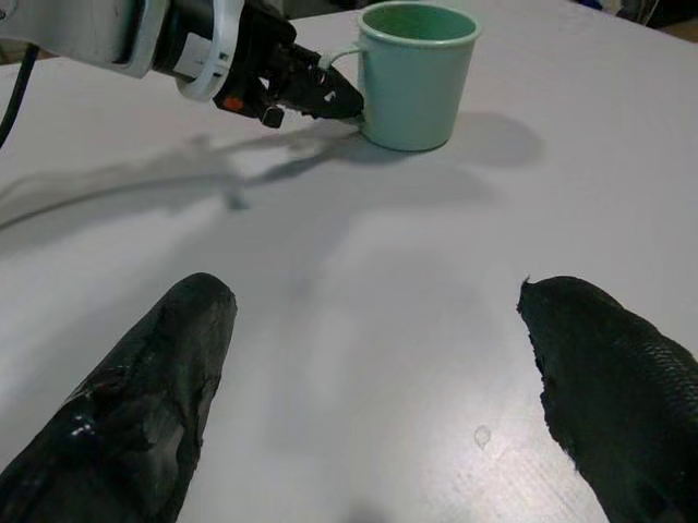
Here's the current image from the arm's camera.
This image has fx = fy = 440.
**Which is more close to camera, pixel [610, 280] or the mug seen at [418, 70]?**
Pixel [610, 280].

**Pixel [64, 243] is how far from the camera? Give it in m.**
0.259 meters.

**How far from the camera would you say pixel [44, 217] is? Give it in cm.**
27.3 centimeters.

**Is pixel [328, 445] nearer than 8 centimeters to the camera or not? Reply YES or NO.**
NO.

